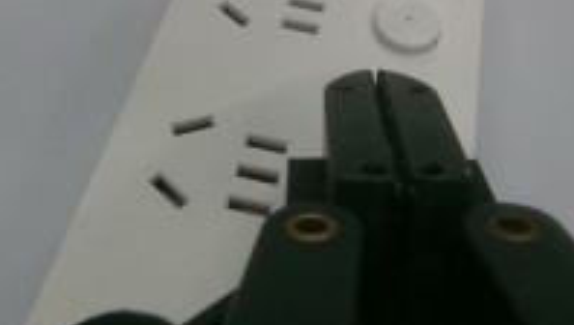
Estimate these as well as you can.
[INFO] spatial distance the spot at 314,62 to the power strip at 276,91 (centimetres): 1.1
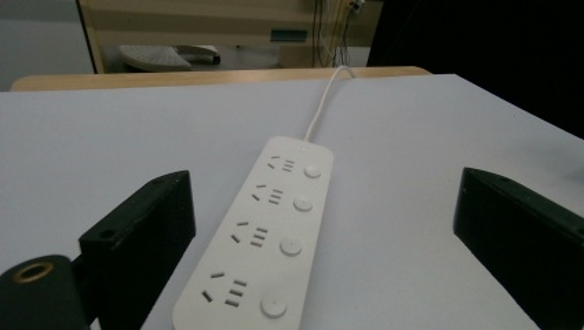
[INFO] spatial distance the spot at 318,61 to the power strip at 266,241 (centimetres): 158.9
